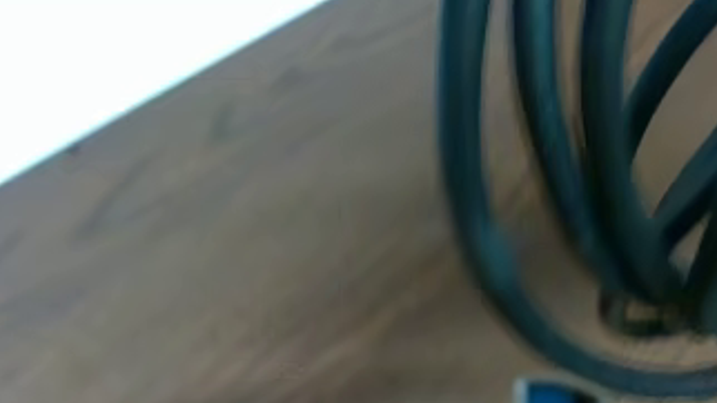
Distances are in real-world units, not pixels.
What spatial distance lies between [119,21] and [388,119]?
23.4 cm

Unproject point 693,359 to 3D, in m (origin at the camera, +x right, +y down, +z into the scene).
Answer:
(0.214, 0.101, 0.430)

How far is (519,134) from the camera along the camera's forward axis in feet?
2.00

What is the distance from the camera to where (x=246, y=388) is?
18.17 inches

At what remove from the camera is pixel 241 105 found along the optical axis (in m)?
0.68

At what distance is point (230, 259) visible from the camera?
0.54 meters

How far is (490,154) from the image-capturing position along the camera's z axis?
1.954 feet

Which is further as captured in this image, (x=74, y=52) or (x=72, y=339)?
(x=74, y=52)

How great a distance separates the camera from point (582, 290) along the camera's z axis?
0.48 metres

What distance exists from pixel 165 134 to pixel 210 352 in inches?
9.47

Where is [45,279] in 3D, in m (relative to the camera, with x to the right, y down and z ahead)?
(-0.216, 0.057, 0.550)

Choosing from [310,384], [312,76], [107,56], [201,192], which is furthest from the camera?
[312,76]

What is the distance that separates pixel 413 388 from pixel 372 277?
9.7 cm

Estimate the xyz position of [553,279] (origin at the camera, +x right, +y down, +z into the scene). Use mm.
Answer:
(137, 54, 493)

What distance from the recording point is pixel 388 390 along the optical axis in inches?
17.56

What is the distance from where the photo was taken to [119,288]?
53.6 centimetres

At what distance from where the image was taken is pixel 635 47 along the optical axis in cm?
69.1

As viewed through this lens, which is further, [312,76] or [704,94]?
[312,76]

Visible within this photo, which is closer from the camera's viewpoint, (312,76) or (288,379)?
(288,379)

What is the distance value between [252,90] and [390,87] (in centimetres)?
12.6

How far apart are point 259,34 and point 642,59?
379 millimetres

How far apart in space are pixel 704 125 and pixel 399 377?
35.9cm

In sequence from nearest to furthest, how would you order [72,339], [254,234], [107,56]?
[72,339] < [254,234] < [107,56]
